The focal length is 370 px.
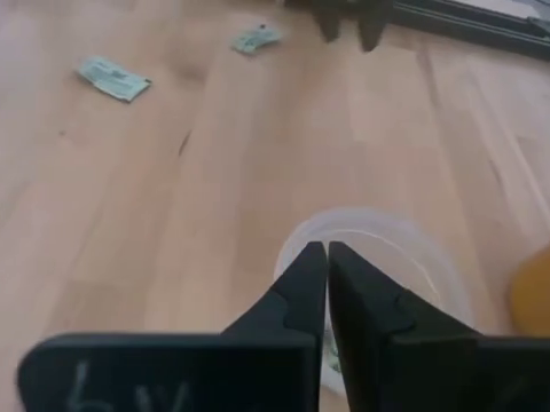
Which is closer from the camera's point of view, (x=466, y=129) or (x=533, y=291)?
(x=533, y=291)

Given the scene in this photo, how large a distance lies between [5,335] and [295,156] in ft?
0.73

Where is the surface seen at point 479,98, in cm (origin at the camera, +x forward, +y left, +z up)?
(42.2, -23.9, 12.5)

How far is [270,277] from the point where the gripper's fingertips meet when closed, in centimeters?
13.6

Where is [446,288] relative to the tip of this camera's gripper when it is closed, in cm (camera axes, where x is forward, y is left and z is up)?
(9.7, -8.2, -2.9)

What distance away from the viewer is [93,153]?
275 millimetres

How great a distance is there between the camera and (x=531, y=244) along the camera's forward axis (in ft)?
0.98

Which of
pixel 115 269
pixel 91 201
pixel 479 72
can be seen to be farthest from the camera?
pixel 479 72

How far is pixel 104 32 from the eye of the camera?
1.195ft

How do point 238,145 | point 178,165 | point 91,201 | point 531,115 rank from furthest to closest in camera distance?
point 531,115
point 238,145
point 178,165
point 91,201

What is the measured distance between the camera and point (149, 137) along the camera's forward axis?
0.963ft

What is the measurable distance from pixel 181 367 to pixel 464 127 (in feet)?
1.37

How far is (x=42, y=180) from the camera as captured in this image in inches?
10.01

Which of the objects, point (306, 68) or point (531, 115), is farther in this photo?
point (531, 115)

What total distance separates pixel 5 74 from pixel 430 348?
14.68 inches

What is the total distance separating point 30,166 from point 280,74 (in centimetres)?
23.3

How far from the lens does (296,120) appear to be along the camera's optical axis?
1.108 feet

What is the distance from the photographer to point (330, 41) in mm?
433

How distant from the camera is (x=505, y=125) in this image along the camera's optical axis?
399 mm

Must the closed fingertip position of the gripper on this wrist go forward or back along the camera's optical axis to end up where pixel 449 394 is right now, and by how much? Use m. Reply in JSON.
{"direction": "back", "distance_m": 0.066}

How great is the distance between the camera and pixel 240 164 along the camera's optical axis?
0.965ft

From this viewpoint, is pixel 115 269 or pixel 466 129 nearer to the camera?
pixel 115 269

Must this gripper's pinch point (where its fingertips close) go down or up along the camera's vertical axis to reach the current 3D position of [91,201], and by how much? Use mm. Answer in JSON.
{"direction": "up", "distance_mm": 21}

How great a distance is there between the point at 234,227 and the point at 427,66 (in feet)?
1.10

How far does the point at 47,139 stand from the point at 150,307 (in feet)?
0.51

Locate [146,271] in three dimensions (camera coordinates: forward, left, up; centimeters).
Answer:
(22.8, 7.8, -4.0)

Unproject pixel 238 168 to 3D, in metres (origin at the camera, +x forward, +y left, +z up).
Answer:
(0.292, 0.028, 0.029)
